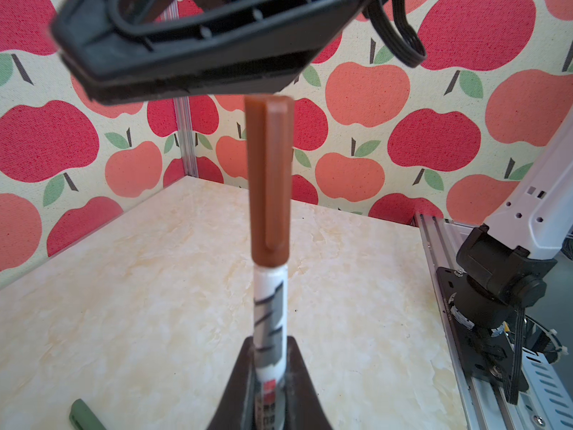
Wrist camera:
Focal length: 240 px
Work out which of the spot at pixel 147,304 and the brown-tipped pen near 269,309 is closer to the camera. the brown-tipped pen near 269,309
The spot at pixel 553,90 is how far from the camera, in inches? 19.7 inches
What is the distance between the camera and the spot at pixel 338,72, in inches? 23.0 inches
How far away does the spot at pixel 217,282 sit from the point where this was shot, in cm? 43.5 centimeters
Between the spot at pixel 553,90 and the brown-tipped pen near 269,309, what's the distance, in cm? 72.2 centimeters
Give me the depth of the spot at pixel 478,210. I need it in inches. 25.3 inches
